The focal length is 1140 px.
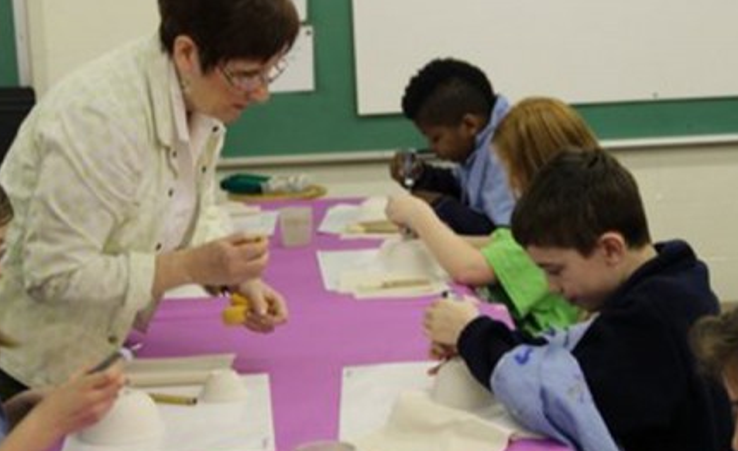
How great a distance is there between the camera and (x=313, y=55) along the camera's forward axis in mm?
4514

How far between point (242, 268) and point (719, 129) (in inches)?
123

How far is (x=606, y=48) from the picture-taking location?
4.51 metres

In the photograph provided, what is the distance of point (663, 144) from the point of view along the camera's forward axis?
4578 millimetres

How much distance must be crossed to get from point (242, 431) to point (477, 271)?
101 centimetres

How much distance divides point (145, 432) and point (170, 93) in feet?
2.08

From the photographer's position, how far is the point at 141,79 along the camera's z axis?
2032 millimetres

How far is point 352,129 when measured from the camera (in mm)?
4591

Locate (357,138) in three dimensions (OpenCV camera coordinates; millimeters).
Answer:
(-45, -353, 4595)

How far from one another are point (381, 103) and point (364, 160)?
0.24m

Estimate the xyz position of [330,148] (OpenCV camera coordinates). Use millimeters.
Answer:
(-156, -312, 4604)

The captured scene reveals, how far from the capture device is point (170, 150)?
2.08 meters

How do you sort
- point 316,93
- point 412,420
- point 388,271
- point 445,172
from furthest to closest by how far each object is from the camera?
point 316,93
point 445,172
point 388,271
point 412,420

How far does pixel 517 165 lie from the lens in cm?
276

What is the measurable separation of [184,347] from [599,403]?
2.91ft

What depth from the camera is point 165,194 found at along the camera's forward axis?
2.11 meters

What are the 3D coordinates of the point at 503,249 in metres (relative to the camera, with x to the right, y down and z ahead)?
(0.31, 0.06, 2.64)

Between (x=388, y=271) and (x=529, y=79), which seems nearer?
(x=388, y=271)

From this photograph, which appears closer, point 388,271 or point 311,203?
point 388,271

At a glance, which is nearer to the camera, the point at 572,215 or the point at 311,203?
the point at 572,215

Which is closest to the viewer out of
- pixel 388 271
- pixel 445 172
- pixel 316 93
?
pixel 388 271

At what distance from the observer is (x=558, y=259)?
196 centimetres

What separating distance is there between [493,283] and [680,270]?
852mm
